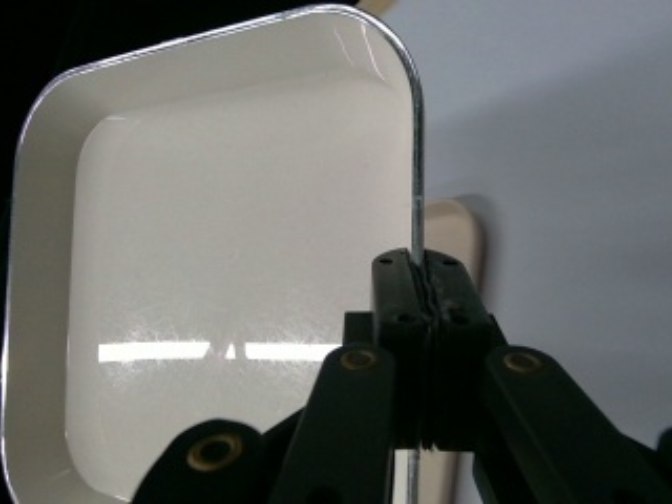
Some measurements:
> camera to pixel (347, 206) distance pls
17.0 centimeters
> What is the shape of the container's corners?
They are rounded.
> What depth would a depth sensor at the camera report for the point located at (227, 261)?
19.3 centimeters
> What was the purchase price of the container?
The photo cannot tell.
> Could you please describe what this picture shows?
A black robotic gripper is closed on the metallic rim of an empty, glossy off-white tray with rounded corners, with a pale surface visible to the right.
